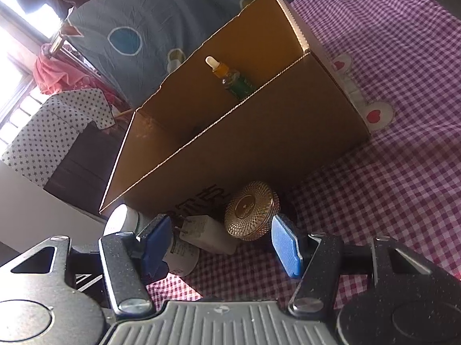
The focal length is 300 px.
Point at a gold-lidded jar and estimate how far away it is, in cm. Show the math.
Pixel: (254, 205)
Edge pixels: (239, 238), (264, 182)
Size in the image = √((264 - 239)² + (238 - 182)²) = 61 px
True size ≈ 5.2 cm
Depth = focal length × true size / size in the image = 300 × 5.2 / 61 = 25.6 cm
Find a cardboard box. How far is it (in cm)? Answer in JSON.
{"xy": [194, 144], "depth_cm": 24.9}
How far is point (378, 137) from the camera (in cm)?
23.5
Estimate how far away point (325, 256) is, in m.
0.077
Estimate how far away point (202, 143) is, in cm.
24.8
